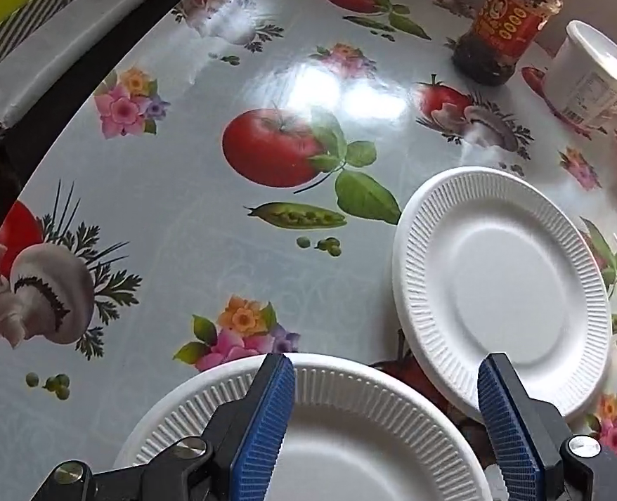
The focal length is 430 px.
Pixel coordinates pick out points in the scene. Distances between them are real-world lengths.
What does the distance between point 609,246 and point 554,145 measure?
115 millimetres

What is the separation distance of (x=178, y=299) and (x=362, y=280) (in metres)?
0.102

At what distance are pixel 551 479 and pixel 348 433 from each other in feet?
0.422

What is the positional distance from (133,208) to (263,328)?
101mm

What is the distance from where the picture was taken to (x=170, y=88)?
0.912ft

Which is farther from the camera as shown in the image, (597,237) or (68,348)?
(597,237)

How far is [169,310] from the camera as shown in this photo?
0.210 m

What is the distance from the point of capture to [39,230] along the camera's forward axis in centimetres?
20.5

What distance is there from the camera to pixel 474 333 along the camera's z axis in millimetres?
234

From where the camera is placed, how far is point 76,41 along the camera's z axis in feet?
0.983

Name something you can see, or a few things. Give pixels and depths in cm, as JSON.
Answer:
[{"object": "sauce jar", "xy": [509, 22], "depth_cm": 31.9}]

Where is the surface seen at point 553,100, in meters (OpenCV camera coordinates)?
(0.261, -0.167, 0.396)

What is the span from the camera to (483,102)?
0.365 metres

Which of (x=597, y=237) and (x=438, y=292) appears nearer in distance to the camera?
(x=438, y=292)

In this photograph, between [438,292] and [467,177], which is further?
[467,177]

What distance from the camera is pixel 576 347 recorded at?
24.2cm

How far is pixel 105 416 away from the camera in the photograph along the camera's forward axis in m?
0.177

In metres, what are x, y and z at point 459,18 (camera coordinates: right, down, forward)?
(0.174, -0.288, 0.453)
